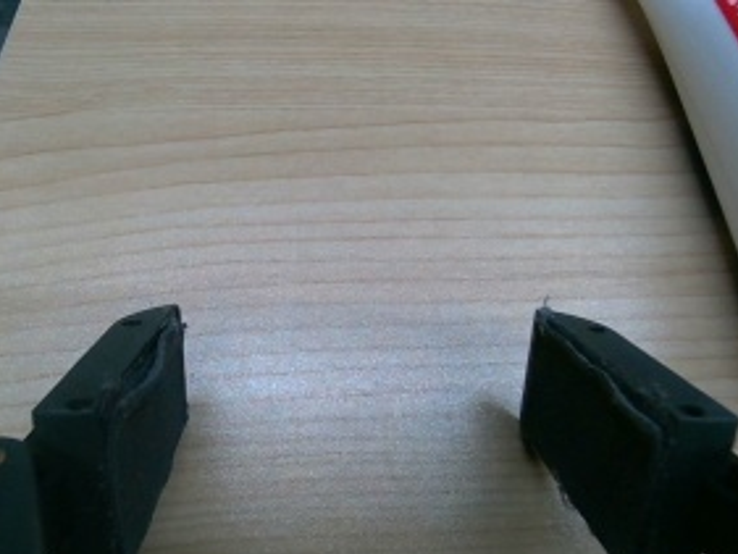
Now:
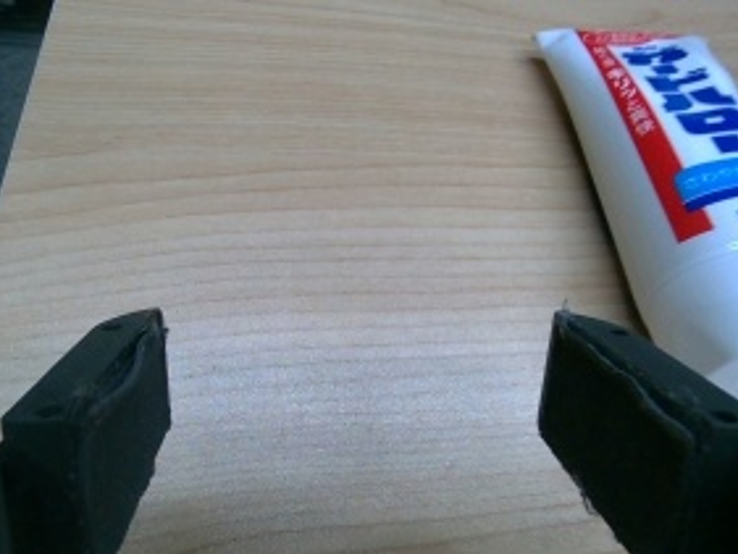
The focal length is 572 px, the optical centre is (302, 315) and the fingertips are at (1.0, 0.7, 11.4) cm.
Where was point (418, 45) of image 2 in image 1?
out of view
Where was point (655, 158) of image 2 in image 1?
out of view
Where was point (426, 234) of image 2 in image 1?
[470, 207]
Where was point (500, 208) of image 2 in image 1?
[566, 173]
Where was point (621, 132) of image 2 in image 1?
out of view
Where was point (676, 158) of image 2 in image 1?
out of view
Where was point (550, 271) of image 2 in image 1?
[632, 252]
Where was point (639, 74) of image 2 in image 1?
out of view
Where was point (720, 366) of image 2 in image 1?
out of view
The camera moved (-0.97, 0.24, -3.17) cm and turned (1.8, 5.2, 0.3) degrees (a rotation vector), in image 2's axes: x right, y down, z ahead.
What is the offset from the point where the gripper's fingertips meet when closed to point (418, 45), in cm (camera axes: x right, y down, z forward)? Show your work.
Match in image 1: out of view, so can't triangulate
Depth ≈ 21.9 cm
Right of the camera = (x − centre x) × depth / focal length = (418 − 302) × 21.9 / 572 = 4.4 cm
Down from the camera = (y − centre y) × depth / focal length = (45 − 315) × 21.9 / 572 = -10.3 cm
Offset = (right, down, depth) − fingertips = (4.4, -10.3, 21.9) − (1.0, 0.7, 11.4) = (3.4, -11.0, 10.5) cm
Between the fingers? no
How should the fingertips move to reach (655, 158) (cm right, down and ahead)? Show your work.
Match in image 1: out of view, so can't triangulate
Depth ≈ 15.1 cm
Right of the camera = (x − centre x) × depth / focal length = (655 − 302) × 15.1 / 572 = 9.3 cm
Down from the camera = (y − centre y) × depth / focal length = (158 − 315) × 15.1 / 572 = -4.1 cm
Offset = (right, down, depth) − fingertips = (9.3, -4.1, 15.1) − (1.0, 0.7, 11.4) = (8.3, -4.8, 3.7) cm
Between the fingers? no
